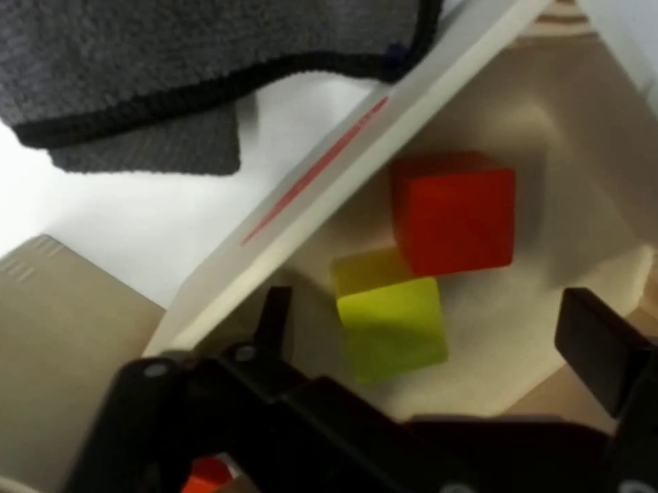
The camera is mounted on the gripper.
the red block at [459, 219]–the yellow block at [393, 328] distance: 0.040 metres
point [622, 339] z-depth: 0.126 metres
camera-to-shallow open wooden tray at [271, 246] distance: 0.108 metres
the yellow block at [393, 328] range from camera: 0.151 metres
the red block at [459, 219] depth estimate: 0.133 metres
distance between point [426, 357] and the shallow open wooden tray at [271, 246]: 0.072 metres
